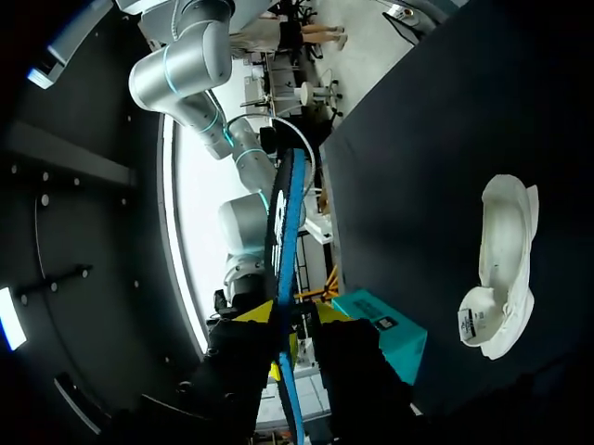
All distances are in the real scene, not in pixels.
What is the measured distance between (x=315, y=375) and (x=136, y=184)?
4.25m

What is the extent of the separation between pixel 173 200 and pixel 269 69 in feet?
8.76

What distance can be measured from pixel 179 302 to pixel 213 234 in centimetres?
125.8

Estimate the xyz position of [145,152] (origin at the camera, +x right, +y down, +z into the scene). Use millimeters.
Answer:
(-2484, -1235, 2363)

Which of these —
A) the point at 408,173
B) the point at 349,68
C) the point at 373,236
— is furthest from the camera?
the point at 349,68

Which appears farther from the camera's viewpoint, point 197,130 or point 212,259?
point 212,259

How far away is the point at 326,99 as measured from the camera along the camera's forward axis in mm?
2222

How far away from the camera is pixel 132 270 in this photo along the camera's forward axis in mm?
2242

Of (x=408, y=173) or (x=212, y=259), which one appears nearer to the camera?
(x=408, y=173)

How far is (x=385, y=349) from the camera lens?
35.0cm

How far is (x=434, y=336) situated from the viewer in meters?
0.33

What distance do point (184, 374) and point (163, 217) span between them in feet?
9.66

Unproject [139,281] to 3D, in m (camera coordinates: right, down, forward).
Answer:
(-2.515, 0.876, 2.338)

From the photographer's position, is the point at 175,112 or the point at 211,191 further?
the point at 211,191

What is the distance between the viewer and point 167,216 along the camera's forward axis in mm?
2497

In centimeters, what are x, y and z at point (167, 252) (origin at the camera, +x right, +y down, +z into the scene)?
(-192.4, 38.4, 248.5)

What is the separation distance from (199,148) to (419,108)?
336.9 cm

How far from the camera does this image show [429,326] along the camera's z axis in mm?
359

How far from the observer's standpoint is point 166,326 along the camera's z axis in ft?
8.04

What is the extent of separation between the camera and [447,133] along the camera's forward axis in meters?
0.25

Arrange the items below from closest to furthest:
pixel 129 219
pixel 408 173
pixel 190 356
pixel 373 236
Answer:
pixel 408 173 < pixel 373 236 < pixel 129 219 < pixel 190 356

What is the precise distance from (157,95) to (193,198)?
3.04 meters

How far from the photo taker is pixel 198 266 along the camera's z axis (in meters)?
2.94
